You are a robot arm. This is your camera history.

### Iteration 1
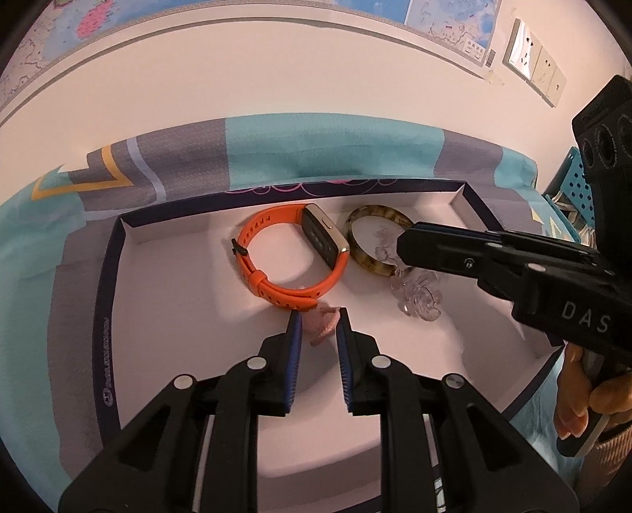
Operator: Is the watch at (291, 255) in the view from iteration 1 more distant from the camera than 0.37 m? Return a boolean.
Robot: false

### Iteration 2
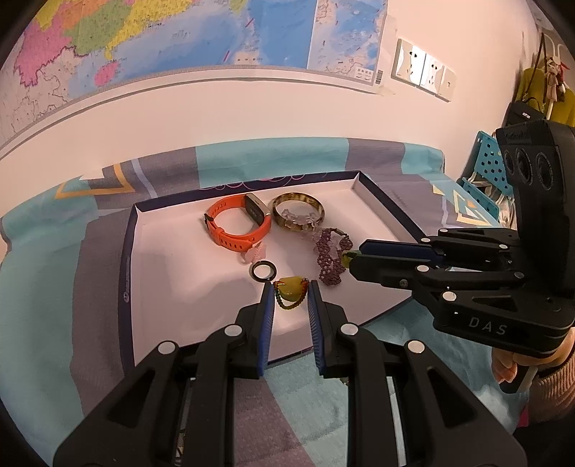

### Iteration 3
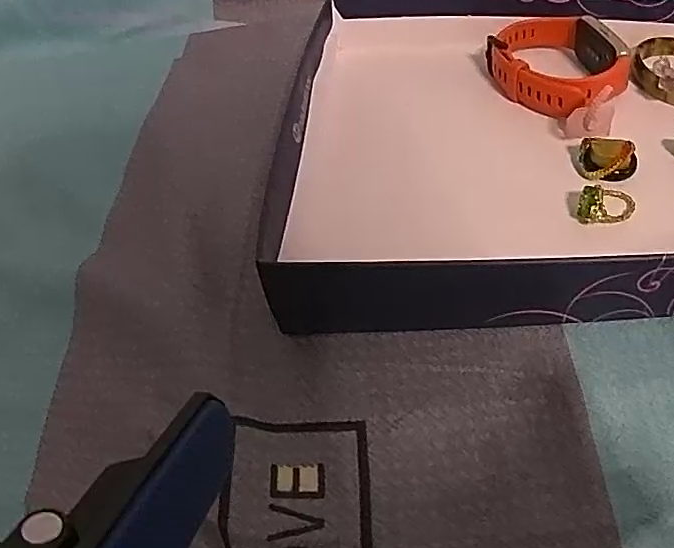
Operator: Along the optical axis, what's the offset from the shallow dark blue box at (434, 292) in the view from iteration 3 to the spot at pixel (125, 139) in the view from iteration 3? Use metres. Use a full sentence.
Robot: The spot at pixel (125, 139) in the view from iteration 3 sits deeper in the scene than the shallow dark blue box at (434, 292) in the view from iteration 3, by 0.104 m.
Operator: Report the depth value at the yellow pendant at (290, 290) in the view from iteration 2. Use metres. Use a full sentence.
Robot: The z-distance from the camera to the yellow pendant at (290, 290) in the view from iteration 2 is 0.122 m.

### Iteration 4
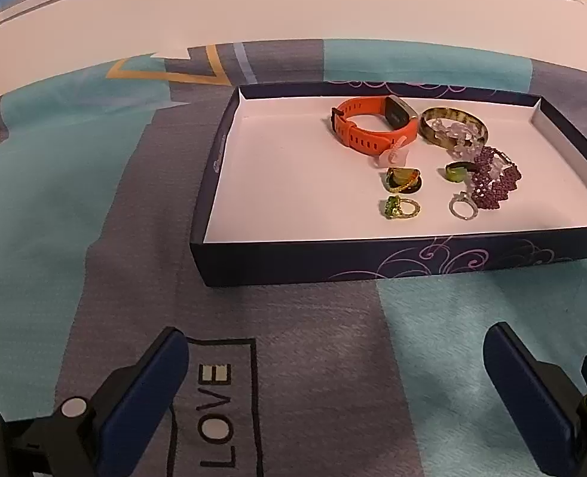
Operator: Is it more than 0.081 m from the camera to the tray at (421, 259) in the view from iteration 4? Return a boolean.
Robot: true
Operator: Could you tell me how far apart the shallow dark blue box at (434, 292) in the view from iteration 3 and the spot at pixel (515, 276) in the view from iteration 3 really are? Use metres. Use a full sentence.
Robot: The vector from the shallow dark blue box at (434, 292) in the view from iteration 3 to the spot at pixel (515, 276) in the view from iteration 3 has a length of 0.023 m.
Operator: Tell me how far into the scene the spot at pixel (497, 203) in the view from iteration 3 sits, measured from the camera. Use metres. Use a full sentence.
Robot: Along the camera's viewing axis, the spot at pixel (497, 203) in the view from iteration 3 is 0.219 m out.
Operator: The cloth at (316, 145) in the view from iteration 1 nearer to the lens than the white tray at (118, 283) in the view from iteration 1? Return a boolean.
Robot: false
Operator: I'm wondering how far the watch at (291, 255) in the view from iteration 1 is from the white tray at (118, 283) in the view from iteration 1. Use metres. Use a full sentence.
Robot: distance from the white tray at (118, 283) in the view from iteration 1 to the watch at (291, 255) in the view from iteration 1 is roughly 0.114 m
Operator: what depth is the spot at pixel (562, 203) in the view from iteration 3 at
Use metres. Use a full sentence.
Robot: Measured from the camera, the spot at pixel (562, 203) in the view from iteration 3 is 0.215 m away.
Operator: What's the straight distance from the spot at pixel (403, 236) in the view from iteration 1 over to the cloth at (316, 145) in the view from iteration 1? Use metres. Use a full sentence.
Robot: Measured in 3D, the distance from the spot at pixel (403, 236) in the view from iteration 1 to the cloth at (316, 145) in the view from iteration 1 is 0.143 m.
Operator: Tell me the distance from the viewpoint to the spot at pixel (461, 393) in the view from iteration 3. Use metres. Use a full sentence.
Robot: Along the camera's viewing axis, the spot at pixel (461, 393) in the view from iteration 3 is 0.172 m out.
